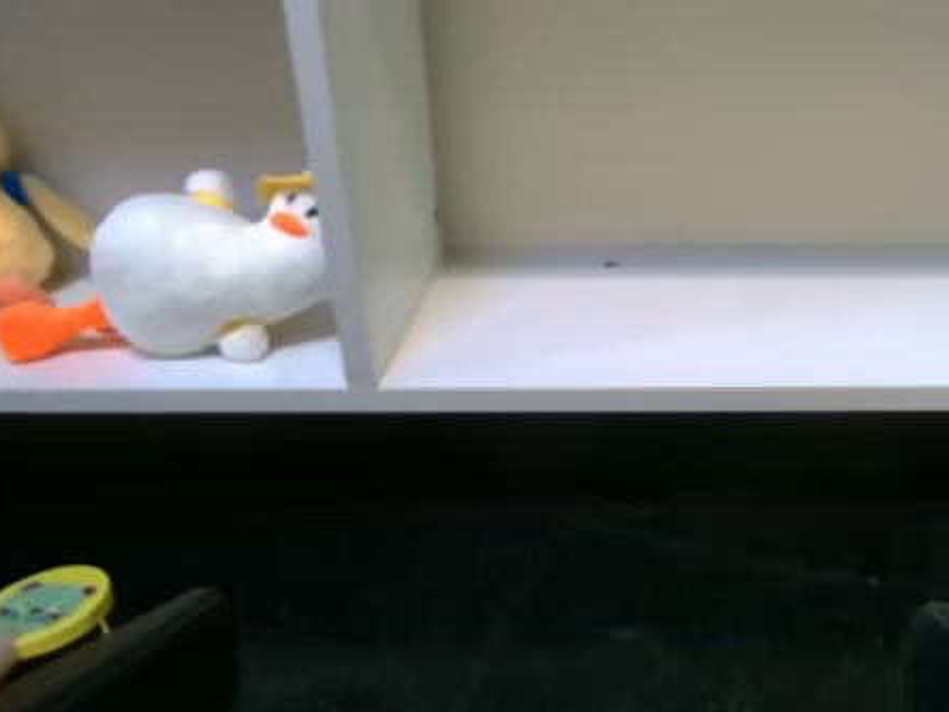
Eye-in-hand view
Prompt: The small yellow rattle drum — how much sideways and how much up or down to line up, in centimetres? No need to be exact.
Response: 22cm to the left; 14cm down

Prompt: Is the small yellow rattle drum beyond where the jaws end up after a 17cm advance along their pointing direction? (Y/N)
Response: N

